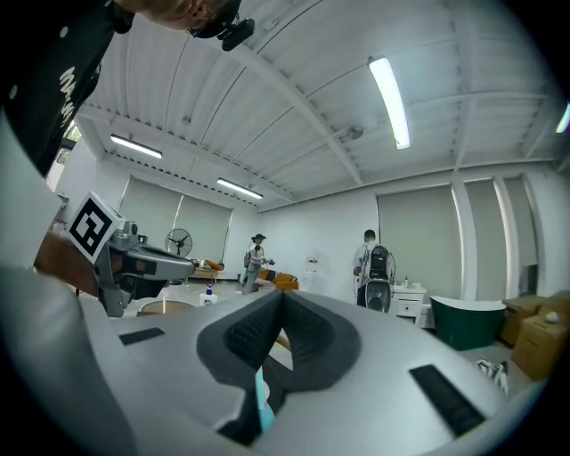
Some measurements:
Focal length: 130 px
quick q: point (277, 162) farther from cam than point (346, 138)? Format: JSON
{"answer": true}
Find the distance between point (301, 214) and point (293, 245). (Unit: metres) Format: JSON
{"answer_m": 0.87}
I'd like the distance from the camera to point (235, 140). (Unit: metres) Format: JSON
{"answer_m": 1.92}
